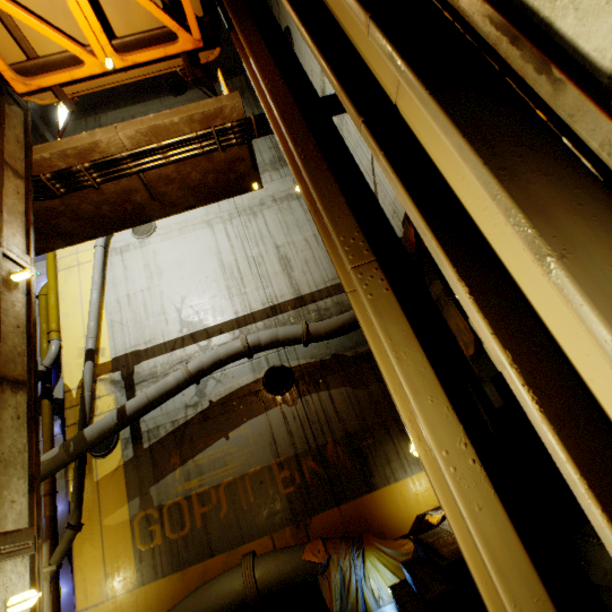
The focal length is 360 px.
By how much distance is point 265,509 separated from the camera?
27.7ft

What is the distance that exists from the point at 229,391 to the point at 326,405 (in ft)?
8.53

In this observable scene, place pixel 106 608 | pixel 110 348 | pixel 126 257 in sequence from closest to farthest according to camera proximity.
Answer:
pixel 106 608, pixel 110 348, pixel 126 257

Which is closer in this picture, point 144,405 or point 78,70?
point 78,70

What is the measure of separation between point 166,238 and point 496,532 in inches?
467

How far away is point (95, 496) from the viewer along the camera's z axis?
883 cm

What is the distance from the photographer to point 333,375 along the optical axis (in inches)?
381

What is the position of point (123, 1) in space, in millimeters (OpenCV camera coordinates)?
(-2261, -3783, 4538)

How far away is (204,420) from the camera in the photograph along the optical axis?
9.40 meters

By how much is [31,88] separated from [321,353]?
773 centimetres

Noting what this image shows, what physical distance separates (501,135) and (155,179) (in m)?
6.66

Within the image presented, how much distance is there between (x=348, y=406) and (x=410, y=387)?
7112 millimetres

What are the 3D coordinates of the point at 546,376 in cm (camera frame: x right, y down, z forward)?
(78, 23, 115)

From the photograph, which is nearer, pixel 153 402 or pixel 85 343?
pixel 153 402

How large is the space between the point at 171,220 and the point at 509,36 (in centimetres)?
1252

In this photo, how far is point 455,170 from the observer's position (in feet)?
4.55

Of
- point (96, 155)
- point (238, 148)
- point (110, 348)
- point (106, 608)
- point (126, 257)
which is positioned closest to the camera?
point (96, 155)

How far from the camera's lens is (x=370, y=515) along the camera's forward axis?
27.1 ft

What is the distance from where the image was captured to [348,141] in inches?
403

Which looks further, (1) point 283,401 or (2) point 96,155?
(1) point 283,401

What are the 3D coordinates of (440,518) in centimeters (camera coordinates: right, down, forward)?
(248, 391, 663)

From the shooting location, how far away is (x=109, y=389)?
991 centimetres

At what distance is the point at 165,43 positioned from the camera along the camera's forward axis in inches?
190
